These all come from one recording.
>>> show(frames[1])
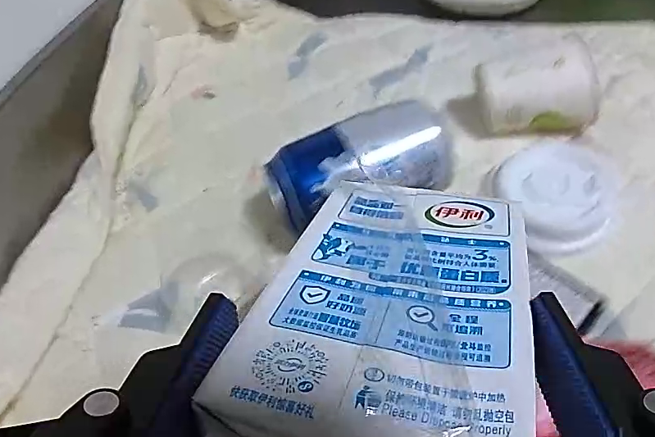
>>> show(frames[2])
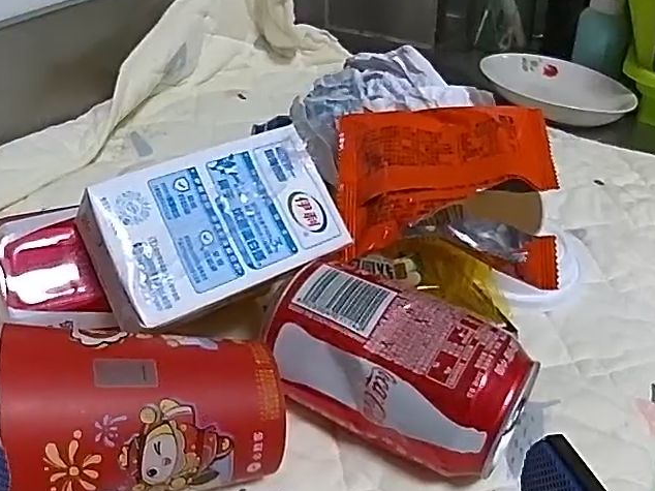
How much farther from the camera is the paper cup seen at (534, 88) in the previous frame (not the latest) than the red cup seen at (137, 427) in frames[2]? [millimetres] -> 139 mm
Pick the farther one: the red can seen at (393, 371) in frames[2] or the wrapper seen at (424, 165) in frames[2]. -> The wrapper
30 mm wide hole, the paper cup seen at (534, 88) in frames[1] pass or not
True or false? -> False
